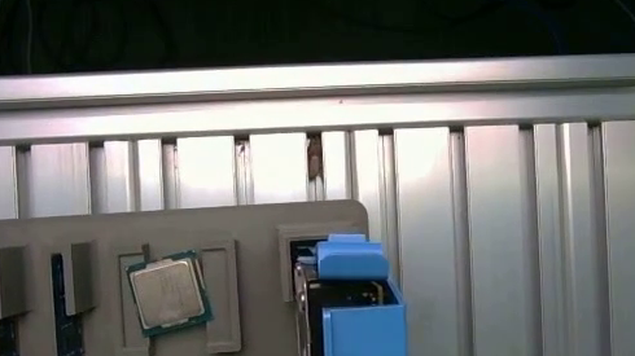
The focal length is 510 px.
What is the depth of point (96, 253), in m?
0.27
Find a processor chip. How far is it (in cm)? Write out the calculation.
Location: (169, 286)
Edges: (161, 259), (179, 326)
Apparent size = sqrt((179 - 161)^2 + (326 - 259)^2) = 69 px
Actual size: about 3.6 cm
Depth = focal length * actual size / apparent size = 510 * 3.6 / 69 = 26.6 cm
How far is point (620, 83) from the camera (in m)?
0.29
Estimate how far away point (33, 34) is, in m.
1.06
